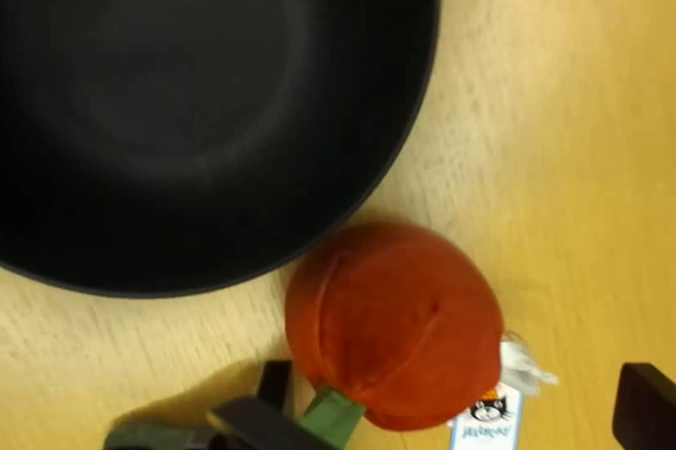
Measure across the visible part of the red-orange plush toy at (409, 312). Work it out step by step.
Physical span ≈ 6.7 cm
Endpoints: (334, 388), (466, 256)
Span in pixels = √((466 − 334)² + (388 − 256)²) = 187 px
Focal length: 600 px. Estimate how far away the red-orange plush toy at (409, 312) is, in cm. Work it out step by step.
Distance = focal length × physical span / span in pixels = 600 × 6.7 / 187 = 21.5 cm
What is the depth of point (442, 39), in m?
0.242
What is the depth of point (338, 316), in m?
0.213
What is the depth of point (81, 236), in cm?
20.5
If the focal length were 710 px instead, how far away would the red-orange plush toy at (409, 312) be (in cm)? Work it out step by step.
Distance = focal length × physical span / span in pixels = 710 × 6.7 / 187 = 25.4 cm
